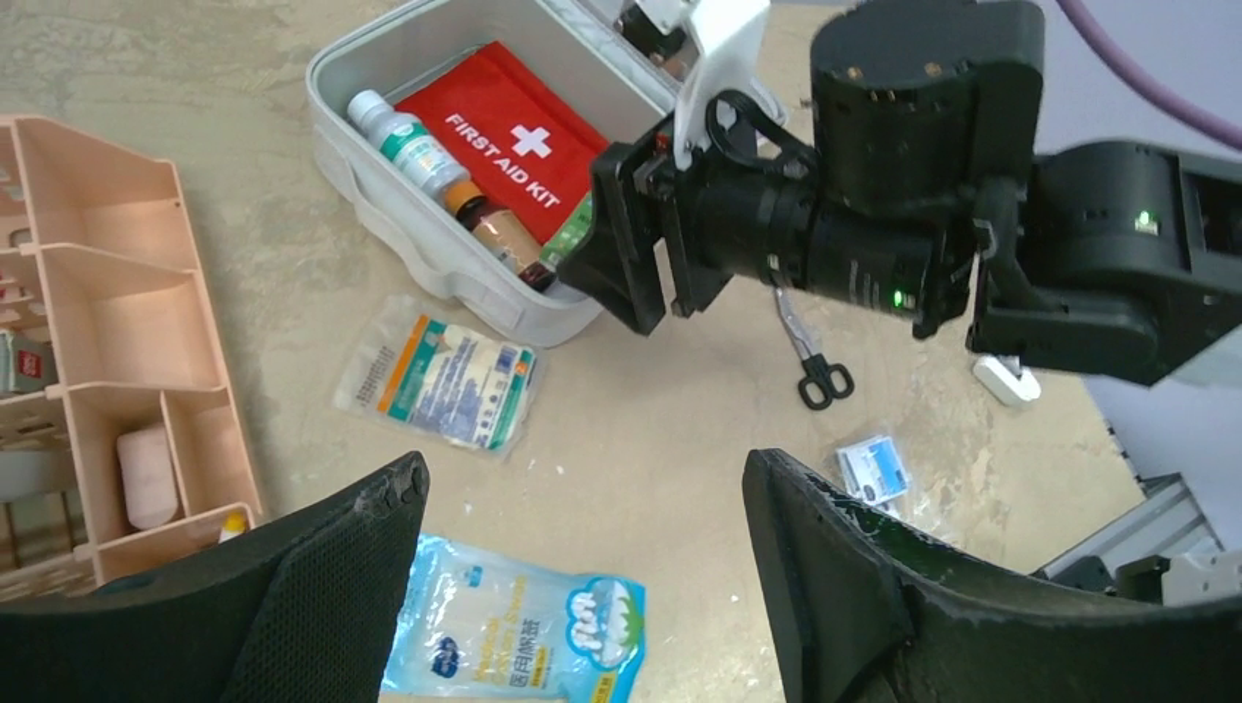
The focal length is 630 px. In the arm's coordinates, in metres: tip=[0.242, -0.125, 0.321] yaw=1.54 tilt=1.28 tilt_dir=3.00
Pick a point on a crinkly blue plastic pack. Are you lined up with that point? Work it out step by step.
Crinkly blue plastic pack: pixel (514, 630)
Where the gripper would land if it went straight down: (458, 581)
Gap right in the picture ≈ 0.038 m
Gap up in the picture ≈ -0.030 m
Picture right, in the arm's axes = (cos(yaw), sin(yaw)) = (cos(1.54), sin(1.54)) = (0.031, 1.000)
Picture up, in the arm's axes = (-sin(yaw), cos(yaw)) = (-1.000, 0.031)
Move = gap right × picture right + gap up × picture up = 0.038 × (0.031, 1.000) + (-0.030) × (-1.000, 0.031) = (0.031, 0.037) m
New position = tip + move = (0.242, -0.125) + (0.031, 0.037) = (0.273, -0.088) m
Length of the move = √(0.031² + 0.037²) = 0.048 m
Lined up (within 0.02 m)? 0.048 ≥ 0.02, so no
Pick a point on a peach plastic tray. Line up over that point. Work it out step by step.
Peach plastic tray: pixel (101, 270)
Where the gripper would land if it went straight down: (458, 581)
Gap right in the picture ≈ -0.221 m
Gap up in the picture ≈ 0.153 m
Picture right, in the arm's axes = (cos(yaw), sin(yaw)) = (cos(1.54), sin(1.54)) = (0.031, 1.000)
Picture up, in the arm's axes = (-sin(yaw), cos(yaw)) = (-1.000, 0.031)
Move = gap right × picture right + gap up × picture up = -0.221 × (0.031, 1.000) + 0.153 × (-1.000, 0.031) = (-0.160, -0.216) m
New position = tip + move = (0.242, -0.125) + (-0.160, -0.216) = (0.082, -0.341) m
Length of the move = √((-0.160)² + (-0.216)²) = 0.269 m
Lined up before the move (within 0.02 m)? 0.269 ≥ 0.02, so no
